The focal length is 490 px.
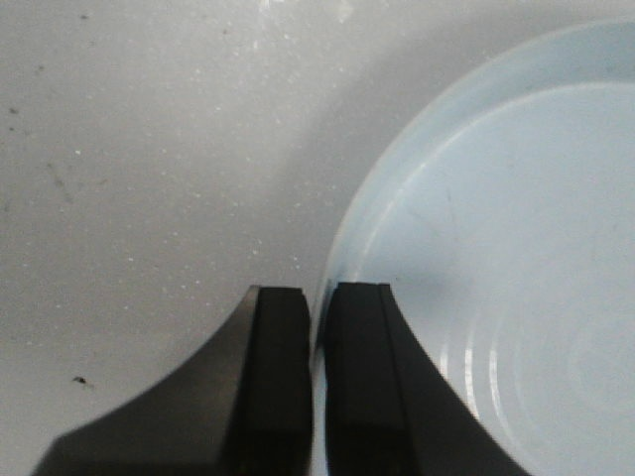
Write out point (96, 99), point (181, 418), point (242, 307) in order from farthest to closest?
point (96, 99) > point (242, 307) > point (181, 418)

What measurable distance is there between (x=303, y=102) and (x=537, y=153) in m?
0.067

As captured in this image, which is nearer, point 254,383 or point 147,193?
point 254,383

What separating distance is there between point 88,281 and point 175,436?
0.076 m

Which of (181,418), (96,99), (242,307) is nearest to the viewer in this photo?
(181,418)

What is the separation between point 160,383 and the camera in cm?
7.5

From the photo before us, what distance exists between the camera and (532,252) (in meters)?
0.137

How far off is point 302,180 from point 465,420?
0.076 metres

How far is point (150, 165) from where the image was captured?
0.127m

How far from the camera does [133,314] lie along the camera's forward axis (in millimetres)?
127

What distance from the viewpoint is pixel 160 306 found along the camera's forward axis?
0.420ft

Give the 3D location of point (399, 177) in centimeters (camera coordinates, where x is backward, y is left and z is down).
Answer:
(-13.5, -2.3, -1.1)

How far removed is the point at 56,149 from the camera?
125mm

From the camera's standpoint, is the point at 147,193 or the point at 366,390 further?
the point at 147,193

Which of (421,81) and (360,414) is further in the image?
(421,81)

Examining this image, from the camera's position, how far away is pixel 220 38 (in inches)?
5.06

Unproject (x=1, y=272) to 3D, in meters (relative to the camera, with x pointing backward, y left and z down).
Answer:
(-0.124, 0.080, 0.014)

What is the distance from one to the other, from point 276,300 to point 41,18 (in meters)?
0.093

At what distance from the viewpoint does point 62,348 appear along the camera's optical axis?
126 mm

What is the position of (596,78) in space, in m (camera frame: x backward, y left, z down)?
(-0.138, -0.078, -0.039)

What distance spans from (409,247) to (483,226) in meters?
0.022

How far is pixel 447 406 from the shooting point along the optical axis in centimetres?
7.6

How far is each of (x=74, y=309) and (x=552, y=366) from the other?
0.130 meters
